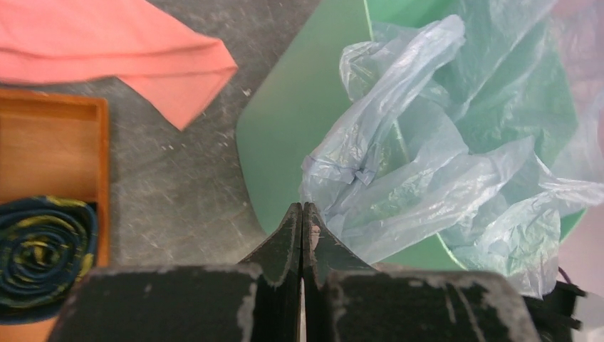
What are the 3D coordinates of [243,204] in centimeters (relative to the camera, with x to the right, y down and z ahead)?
(-7.4, 3.8, 36.4)

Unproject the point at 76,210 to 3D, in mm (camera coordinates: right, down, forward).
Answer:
(-179, 30, 237)

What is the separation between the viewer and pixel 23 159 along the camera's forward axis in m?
0.269

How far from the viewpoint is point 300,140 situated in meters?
0.230

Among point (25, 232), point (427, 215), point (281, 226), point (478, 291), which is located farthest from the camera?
point (25, 232)

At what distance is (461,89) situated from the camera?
0.278m

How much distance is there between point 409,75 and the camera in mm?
155

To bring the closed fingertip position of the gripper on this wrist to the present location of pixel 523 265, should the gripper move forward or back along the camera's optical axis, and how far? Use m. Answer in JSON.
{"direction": "forward", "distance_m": 0.053}

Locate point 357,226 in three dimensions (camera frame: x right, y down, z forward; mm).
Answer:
(25, 26, 149)

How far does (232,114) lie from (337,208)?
0.268 meters

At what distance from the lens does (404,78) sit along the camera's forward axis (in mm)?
154

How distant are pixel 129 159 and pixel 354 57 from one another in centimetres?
26.2

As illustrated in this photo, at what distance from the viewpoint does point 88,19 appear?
0.307 m

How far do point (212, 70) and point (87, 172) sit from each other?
0.173 metres

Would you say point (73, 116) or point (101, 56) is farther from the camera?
point (101, 56)

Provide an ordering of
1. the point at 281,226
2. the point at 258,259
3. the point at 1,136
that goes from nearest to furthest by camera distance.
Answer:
1. the point at 258,259
2. the point at 281,226
3. the point at 1,136

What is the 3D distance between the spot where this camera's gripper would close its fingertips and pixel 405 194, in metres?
0.053

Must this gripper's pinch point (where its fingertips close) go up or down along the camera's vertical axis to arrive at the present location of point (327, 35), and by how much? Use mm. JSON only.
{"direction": "up", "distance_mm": 100}

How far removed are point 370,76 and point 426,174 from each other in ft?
0.193

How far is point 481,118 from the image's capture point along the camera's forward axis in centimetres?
27.7

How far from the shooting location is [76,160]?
0.942ft

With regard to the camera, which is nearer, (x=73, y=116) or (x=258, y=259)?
(x=258, y=259)

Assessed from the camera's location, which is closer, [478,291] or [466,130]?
[478,291]

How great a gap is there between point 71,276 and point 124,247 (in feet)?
0.212

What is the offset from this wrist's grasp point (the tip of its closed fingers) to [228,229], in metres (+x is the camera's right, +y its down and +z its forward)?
(-0.088, 0.046, 0.201)

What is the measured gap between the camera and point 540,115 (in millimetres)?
254

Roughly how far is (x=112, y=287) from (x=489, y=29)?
1.002ft
